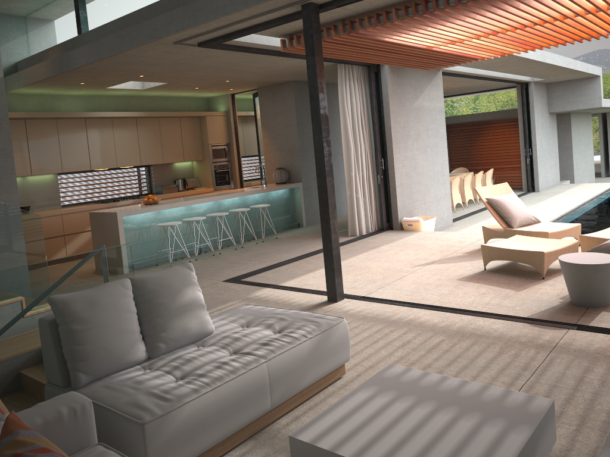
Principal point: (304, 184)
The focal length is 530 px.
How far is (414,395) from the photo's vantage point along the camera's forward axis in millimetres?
2672

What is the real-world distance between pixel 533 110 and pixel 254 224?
32.7 feet

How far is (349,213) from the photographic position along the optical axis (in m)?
9.01

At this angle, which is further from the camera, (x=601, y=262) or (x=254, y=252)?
(x=254, y=252)

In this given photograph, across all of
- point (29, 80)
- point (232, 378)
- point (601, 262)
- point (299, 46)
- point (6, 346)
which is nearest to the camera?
point (232, 378)

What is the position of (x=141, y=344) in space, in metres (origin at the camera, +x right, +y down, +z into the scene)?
(-0.95, 0.93, 3.07)

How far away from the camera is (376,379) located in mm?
2892

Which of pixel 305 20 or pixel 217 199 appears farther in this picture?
pixel 217 199

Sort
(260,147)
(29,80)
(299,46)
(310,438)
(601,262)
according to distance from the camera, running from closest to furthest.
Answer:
(310,438) < (601,262) < (299,46) < (29,80) < (260,147)

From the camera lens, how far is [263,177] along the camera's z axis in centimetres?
1212

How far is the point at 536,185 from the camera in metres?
15.7

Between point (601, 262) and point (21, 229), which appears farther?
point (21, 229)

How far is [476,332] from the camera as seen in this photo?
4.12m

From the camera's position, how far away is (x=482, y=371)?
3434 mm

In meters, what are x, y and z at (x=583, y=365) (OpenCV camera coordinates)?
(1.79, 1.17, 3.38)

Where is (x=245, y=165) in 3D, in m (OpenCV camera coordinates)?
(-1.51, -0.47, 13.31)

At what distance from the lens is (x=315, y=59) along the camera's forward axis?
5.09m

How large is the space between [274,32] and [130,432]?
4814mm

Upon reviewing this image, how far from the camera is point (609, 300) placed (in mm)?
4510

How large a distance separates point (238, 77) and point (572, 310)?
673cm

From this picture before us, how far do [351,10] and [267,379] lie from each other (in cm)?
395

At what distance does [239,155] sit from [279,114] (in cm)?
165

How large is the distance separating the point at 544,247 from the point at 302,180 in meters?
5.68
